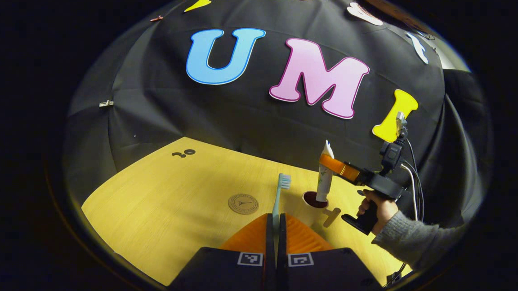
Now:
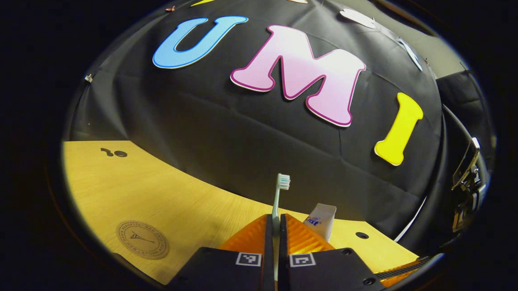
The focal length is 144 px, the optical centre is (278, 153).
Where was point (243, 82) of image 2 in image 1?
[279, 96]
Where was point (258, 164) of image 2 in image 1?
[294, 144]
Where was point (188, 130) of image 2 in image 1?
[243, 127]
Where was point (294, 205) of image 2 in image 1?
[316, 167]
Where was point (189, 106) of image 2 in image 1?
[241, 112]
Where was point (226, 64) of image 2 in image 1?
[261, 81]
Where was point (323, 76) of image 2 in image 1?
[334, 85]
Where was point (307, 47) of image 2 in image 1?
[321, 60]
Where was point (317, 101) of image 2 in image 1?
[329, 104]
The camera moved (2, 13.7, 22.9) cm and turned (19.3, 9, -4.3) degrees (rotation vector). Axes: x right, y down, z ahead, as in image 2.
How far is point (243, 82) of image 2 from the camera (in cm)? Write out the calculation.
In image 1: (279, 96)
Lens distortion: too large to triangulate
Depth by eye ≈ 32.8 cm
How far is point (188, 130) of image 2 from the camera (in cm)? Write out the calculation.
In image 1: (243, 127)
Lens distortion: too large to triangulate
Depth by eye ≈ 35.5 cm
